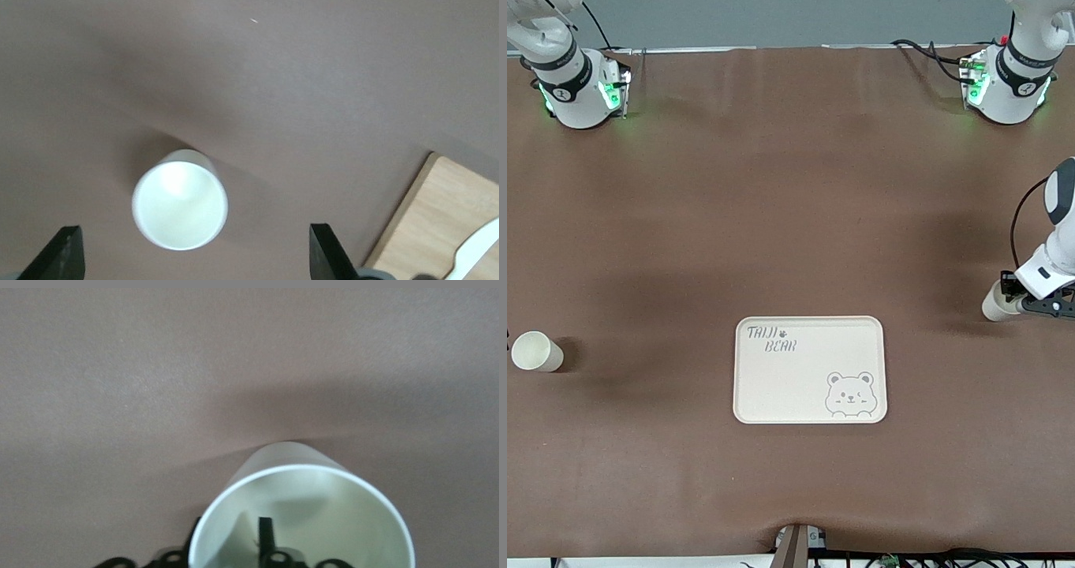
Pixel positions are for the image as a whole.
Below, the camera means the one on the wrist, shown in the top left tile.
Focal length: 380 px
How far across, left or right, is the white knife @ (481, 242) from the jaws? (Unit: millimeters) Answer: right 278 millimeters
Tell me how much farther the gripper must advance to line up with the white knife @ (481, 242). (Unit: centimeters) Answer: 20.7 centimeters
